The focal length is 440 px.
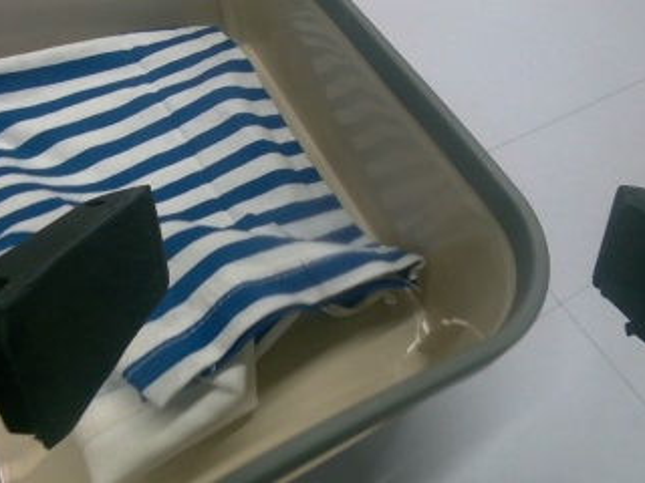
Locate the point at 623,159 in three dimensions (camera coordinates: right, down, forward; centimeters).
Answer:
(18.1, -4.9, 24.9)

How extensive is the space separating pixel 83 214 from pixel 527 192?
223 mm

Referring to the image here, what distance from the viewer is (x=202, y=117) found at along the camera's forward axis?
0.220m

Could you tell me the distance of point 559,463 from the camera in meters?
0.169

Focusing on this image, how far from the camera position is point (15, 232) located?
0.588 ft

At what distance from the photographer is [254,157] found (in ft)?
0.683

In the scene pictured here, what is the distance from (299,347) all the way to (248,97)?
129 millimetres

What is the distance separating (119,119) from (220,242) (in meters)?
0.110

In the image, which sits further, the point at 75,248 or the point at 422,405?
the point at 422,405

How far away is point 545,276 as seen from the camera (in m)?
0.112

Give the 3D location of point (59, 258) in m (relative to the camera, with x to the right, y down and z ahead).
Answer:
(-0.037, 0.002, 0.065)

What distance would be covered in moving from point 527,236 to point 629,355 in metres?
0.124

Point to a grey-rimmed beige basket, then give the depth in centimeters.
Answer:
[519,250], 12.1 centimeters

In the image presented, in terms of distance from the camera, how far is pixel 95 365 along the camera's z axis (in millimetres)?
72

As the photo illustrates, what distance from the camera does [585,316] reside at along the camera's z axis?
20.0 cm

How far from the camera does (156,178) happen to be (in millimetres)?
211

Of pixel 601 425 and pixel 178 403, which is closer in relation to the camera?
pixel 178 403

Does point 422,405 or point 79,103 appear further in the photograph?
point 79,103

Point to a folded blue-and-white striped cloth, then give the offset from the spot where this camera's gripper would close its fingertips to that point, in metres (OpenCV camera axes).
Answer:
(210, 200), offset (-0.062, -0.014, 0.096)
